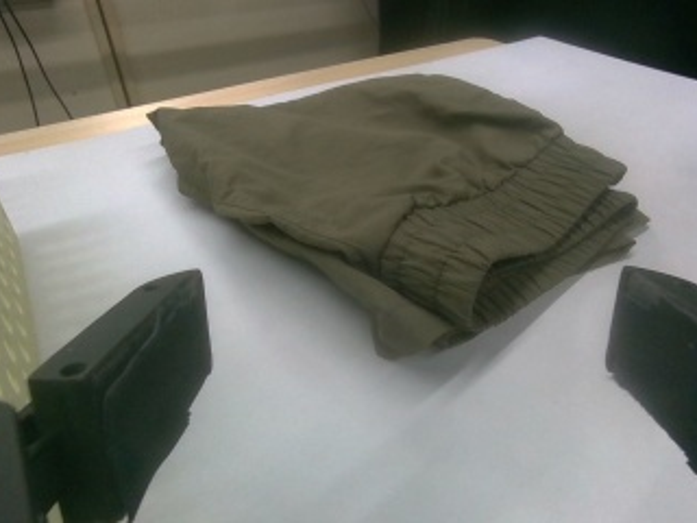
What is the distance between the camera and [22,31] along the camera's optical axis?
112.6 cm

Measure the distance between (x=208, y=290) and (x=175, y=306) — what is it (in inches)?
6.19

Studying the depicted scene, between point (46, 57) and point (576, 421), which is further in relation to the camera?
point (46, 57)

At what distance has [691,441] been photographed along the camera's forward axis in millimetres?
73

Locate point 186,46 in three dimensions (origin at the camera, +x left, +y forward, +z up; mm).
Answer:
(477, 1403, 633)

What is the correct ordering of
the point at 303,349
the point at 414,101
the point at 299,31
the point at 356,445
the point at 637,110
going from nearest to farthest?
the point at 356,445, the point at 303,349, the point at 414,101, the point at 637,110, the point at 299,31

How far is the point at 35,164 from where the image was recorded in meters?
0.33

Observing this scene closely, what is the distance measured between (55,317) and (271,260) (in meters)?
0.10

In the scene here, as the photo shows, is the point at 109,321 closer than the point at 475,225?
Yes

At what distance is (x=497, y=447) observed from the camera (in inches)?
6.86

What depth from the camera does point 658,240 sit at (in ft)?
0.90

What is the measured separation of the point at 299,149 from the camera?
0.31m

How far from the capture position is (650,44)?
39.09 inches

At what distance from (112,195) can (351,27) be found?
1.64 metres

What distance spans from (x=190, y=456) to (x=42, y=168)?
25.7 cm

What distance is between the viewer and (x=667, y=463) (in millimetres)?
169

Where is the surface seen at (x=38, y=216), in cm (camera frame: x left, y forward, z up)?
(18.5, 28.6, 2.7)
